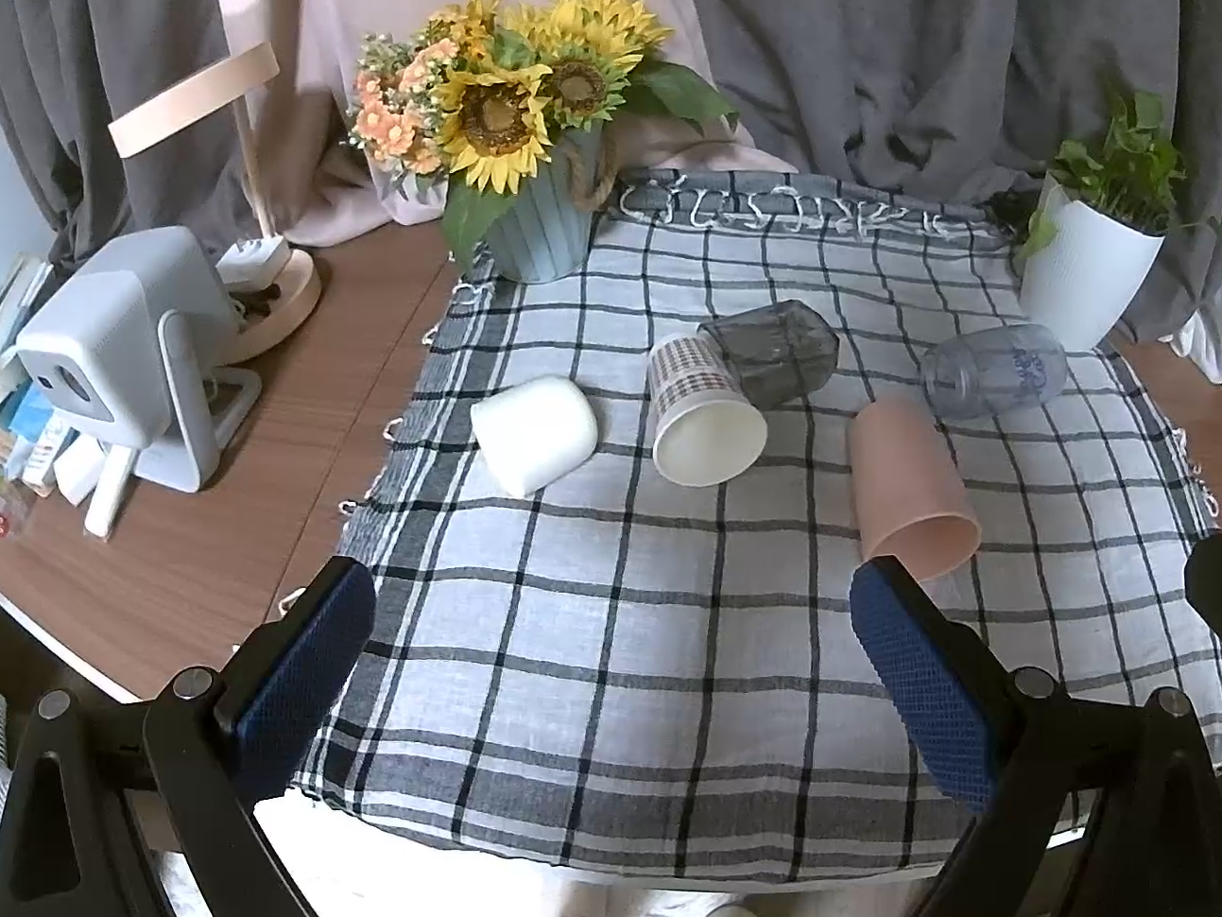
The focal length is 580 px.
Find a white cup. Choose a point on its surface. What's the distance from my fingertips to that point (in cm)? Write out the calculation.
Where the fingertips would meet: at (611, 547), depth ≈ 13.1 cm
White cup: at (711, 434), depth ≈ 36.7 cm
Forward = object depth - fingertip depth = 36.7 - 13.1 = 23.6 cm
Right of the fingertips ≈ 6.3 cm
Down from the fingertips ≈ -1.1 cm
Total distance = √(forward² + right² + down²) = √(23.6² + 6.3² + (-1.1)²) = 24.5 cm
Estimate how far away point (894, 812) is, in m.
0.23
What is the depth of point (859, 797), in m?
0.24
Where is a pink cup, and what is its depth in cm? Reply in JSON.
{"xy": [915, 515], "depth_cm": 28.3}
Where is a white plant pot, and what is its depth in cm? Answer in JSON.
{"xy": [1089, 272], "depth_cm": 40.0}
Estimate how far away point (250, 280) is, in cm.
53.5
